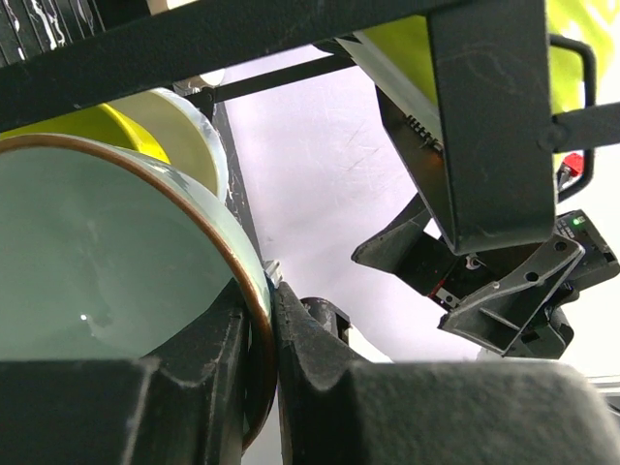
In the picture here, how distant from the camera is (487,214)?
8.4 cm

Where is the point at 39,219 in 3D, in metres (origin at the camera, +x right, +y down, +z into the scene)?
(-0.099, -0.005, 0.142)

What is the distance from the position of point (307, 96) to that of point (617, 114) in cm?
70.2

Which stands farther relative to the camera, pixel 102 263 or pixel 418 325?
pixel 418 325

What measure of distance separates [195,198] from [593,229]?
40.3 centimetres

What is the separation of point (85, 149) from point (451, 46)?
0.095m

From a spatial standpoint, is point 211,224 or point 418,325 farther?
point 418,325

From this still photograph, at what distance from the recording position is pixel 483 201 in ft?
0.273

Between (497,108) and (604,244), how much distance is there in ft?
1.284

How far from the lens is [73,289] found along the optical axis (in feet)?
0.520

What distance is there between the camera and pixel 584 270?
401mm

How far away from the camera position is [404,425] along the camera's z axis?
0.102 feet

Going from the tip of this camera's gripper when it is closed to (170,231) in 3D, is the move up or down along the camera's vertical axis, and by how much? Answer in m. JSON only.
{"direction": "up", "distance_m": 0.020}

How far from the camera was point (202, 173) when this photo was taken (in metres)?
0.252

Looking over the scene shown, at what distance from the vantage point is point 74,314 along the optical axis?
161 millimetres

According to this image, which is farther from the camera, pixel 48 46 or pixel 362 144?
pixel 362 144

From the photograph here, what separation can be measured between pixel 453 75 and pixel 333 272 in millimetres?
747

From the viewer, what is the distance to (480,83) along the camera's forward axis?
3.02 inches

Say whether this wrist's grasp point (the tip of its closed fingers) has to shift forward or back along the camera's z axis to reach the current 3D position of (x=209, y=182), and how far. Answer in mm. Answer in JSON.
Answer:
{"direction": "forward", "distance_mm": 107}

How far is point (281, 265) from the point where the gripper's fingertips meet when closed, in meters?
0.681

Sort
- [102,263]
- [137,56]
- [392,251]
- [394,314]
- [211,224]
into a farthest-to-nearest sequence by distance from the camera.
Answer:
[394,314]
[392,251]
[102,263]
[211,224]
[137,56]

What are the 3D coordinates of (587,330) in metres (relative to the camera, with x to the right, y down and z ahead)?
(0.480, 0.171, 0.773)

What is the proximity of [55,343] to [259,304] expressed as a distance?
10.6 cm

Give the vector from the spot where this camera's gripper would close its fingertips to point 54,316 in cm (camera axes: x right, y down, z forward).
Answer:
(-8.5, 1.5, 1.0)

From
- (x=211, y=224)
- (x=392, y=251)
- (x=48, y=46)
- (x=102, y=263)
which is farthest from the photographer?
(x=392, y=251)

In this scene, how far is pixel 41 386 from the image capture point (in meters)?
0.030

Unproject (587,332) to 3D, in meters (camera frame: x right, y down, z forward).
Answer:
(0.480, 0.175, 0.773)
